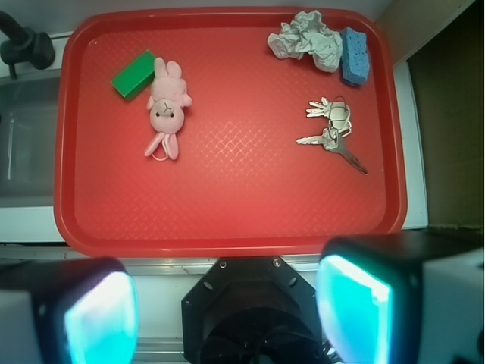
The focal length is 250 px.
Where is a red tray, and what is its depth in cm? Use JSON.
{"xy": [228, 221], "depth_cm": 29.9}
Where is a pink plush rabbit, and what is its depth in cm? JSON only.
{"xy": [168, 106], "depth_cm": 28.6}
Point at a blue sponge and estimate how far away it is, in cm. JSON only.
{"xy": [355, 56], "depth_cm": 30.4}
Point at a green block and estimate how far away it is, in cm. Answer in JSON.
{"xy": [133, 75], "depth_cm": 30.5}
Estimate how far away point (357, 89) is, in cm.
31.7
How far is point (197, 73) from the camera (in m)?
0.316
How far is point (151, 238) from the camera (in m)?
0.296
